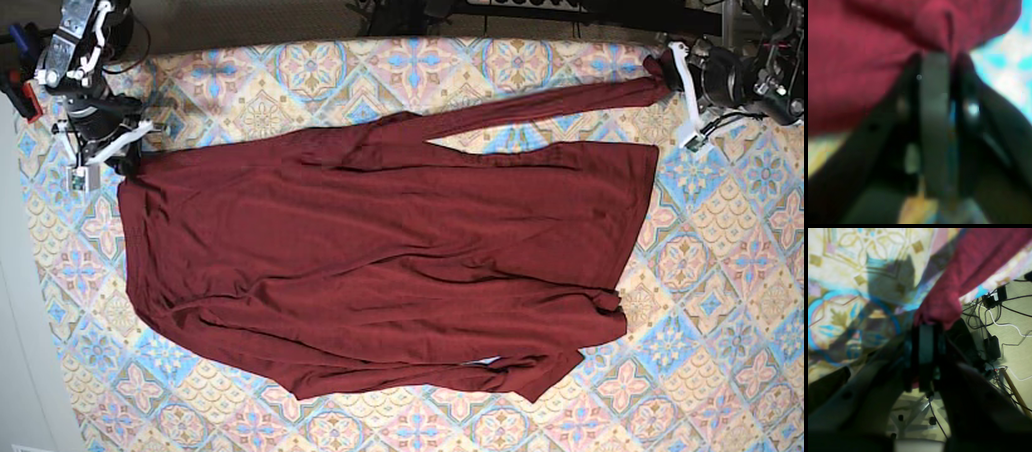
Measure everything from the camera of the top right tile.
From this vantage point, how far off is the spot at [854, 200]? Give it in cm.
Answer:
6.3 centimeters
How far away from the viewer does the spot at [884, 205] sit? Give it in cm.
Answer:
8.3 centimeters
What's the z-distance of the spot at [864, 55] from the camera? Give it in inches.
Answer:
5.3 inches
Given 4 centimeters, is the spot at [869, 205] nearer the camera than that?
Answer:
no
